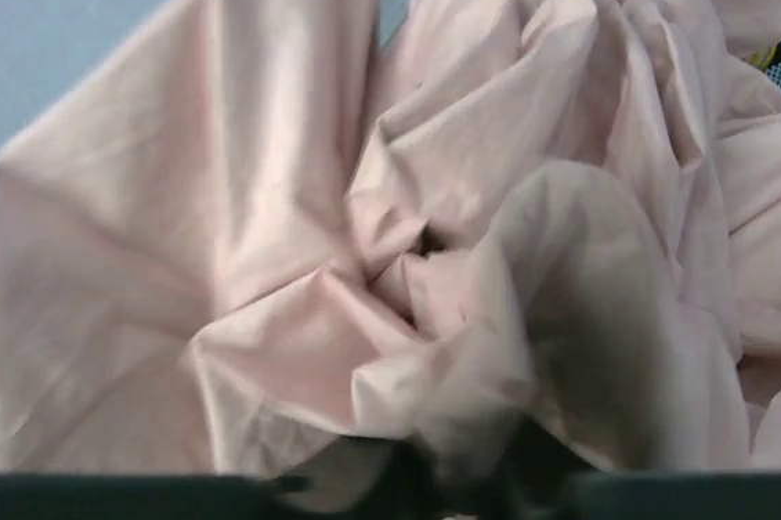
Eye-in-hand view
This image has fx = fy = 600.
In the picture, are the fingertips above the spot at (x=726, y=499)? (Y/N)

Y

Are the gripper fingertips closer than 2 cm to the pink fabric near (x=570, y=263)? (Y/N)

N

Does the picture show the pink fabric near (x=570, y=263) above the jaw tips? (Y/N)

Y

